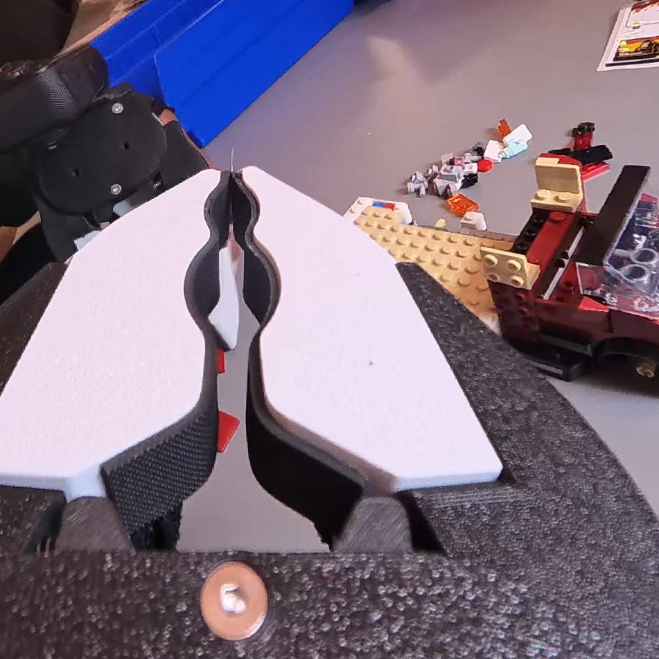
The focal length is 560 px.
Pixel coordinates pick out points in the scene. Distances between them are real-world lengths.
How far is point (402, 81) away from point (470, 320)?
404 mm

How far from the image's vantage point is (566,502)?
7.2 centimetres

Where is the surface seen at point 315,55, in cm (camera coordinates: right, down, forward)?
(-1.5, -29.1, 54.3)

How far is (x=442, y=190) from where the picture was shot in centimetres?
32.9

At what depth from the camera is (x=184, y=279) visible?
9.0cm

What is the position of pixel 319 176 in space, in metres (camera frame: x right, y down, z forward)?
(-0.009, -0.114, 0.392)

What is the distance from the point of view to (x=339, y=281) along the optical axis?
9.4 cm

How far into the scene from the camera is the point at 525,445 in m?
0.08

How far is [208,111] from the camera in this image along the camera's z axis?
0.48 m

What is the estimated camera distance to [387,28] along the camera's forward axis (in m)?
0.52

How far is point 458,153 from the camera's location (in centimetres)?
35.3

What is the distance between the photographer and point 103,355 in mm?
77

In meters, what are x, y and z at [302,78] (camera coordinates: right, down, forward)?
(-0.027, -0.251, 0.514)
